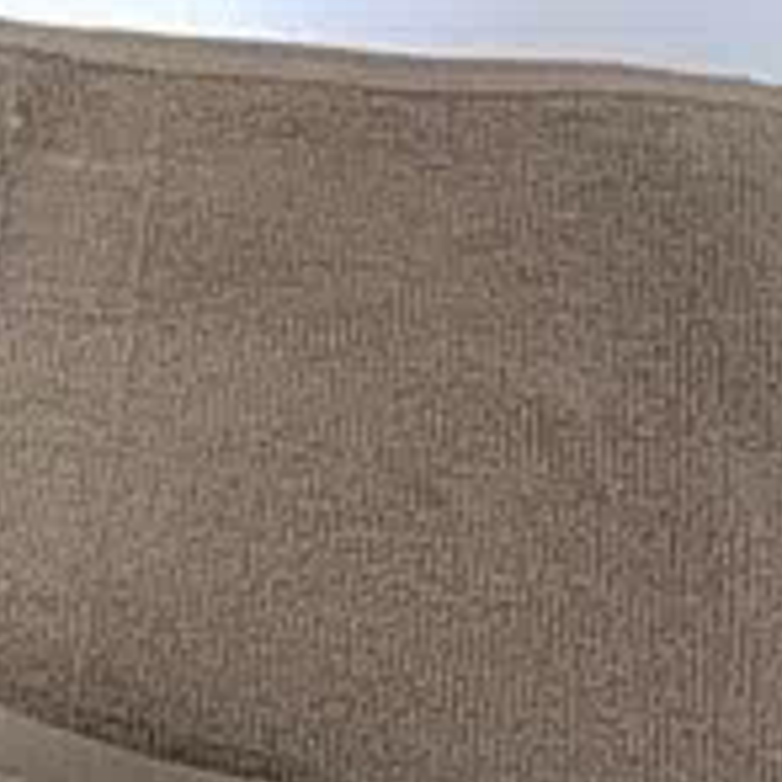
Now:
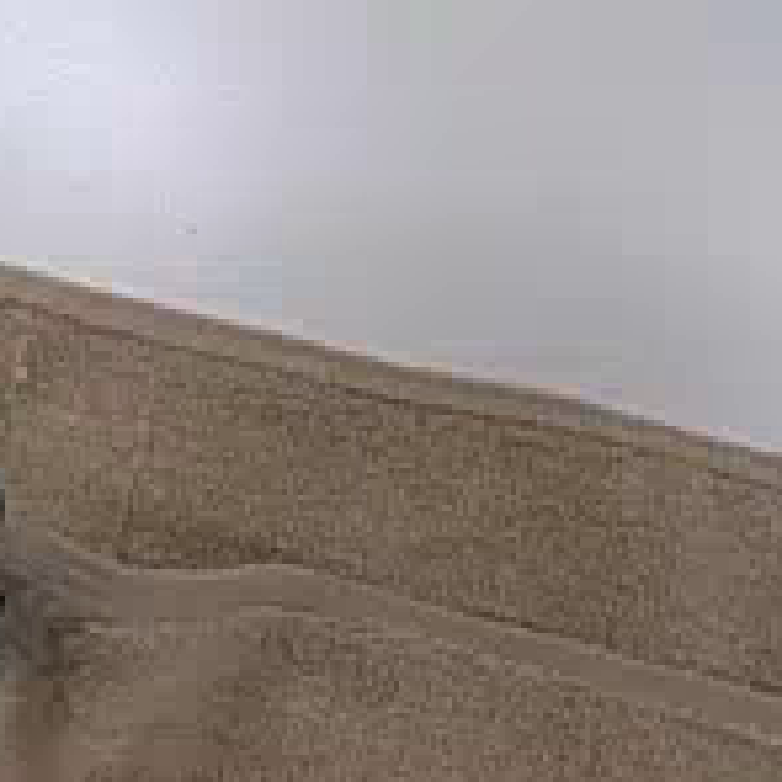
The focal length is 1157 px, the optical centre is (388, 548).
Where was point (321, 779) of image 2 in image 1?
[373, 428]
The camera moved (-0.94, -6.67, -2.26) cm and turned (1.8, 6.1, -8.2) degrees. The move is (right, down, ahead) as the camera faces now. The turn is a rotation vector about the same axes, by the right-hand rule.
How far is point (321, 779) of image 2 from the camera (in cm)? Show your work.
Match in image 1: (373, 428)
Lens distortion: small
Without the rotation = (373, 428) rotated by (-1.8, -6.1, 8.2) degrees = (265, 454)
Disparity in y = 454 - 779 = -325 px
Pixels from centre = 454 - 548 = -94 px
Depth = (focal length * move down - pixels from centre * move ahead) / disparity = (1157 * (-6.67) - (-94) * (-2.26)) / (-325) = (-7717.19 - 212.44) / (-325) = -7929.63 / (-325) = 24.4 cm
